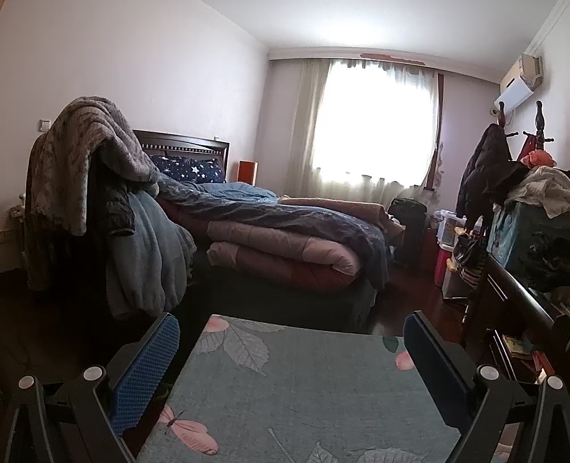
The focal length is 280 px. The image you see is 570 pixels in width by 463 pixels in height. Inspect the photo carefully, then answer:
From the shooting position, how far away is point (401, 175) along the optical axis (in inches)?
120.98

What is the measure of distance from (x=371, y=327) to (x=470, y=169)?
1306mm

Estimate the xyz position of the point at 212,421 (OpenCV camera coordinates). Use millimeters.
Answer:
(-115, 298, 347)

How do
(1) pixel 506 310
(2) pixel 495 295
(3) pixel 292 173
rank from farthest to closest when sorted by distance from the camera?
1. (3) pixel 292 173
2. (2) pixel 495 295
3. (1) pixel 506 310

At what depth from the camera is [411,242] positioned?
9.353 ft

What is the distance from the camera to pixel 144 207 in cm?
80.0

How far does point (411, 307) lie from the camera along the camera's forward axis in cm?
199.3

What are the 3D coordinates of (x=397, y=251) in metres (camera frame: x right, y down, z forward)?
(1.253, 0.222, 2.902)

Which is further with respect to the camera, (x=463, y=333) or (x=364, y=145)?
(x=364, y=145)

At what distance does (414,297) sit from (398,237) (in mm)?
1192

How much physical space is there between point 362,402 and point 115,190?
2.588ft

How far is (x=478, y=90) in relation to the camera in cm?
247.1

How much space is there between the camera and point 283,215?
37.98 inches

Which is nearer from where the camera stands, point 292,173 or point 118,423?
point 118,423

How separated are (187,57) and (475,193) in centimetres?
282.3

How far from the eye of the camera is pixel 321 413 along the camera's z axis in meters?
0.395

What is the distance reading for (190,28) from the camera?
214.9 centimetres

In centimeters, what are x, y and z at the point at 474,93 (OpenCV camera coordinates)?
(234.3, -172.5, 250.0)

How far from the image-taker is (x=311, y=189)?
11.621ft

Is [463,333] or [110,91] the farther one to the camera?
[110,91]

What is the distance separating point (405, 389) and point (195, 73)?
306.4 centimetres

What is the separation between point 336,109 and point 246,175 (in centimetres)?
144.5

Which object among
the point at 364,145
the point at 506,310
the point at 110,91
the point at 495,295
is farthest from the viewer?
the point at 364,145
